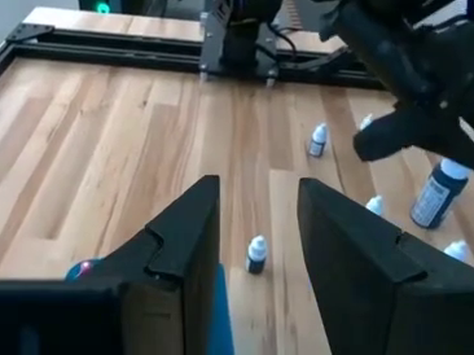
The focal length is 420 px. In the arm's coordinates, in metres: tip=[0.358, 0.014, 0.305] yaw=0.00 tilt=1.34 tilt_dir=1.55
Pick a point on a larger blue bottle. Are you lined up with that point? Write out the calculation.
Larger blue bottle: pixel (440, 194)
Spot straight below the gripper: below the picture
Error right in the picture: about 0.234 m
Error up in the picture: about 0.254 m
Picture right, in the arm's axes = (cos(yaw), sin(yaw)) = (cos(0.00), sin(0.00)) = (1.000, 0.000)
Picture up, in the arm's axes = (-sin(yaw), cos(yaw)) = (0.000, 1.000)
Move = error right * picture right + error up * picture up = 0.234 * (1.000, 0.000) + 0.254 * (0.000, 1.000) = (0.234, 0.254) m
Goal = tip + move = (0.358, 0.014) + (0.234, 0.254) = (0.592, 0.268) m
Distance to move = sqrt(0.234^2 + 0.254^2) = 0.345 m
Lined up (within 0.02 m)? 0.345 >= 0.02, so no
